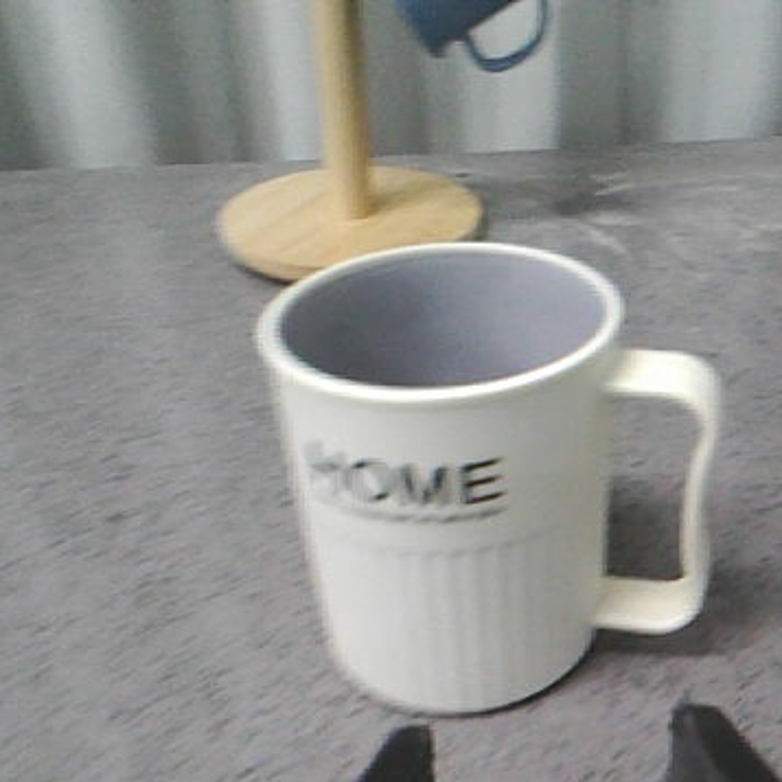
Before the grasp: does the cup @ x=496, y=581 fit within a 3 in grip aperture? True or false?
False
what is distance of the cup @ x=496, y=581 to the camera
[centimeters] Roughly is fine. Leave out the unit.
26
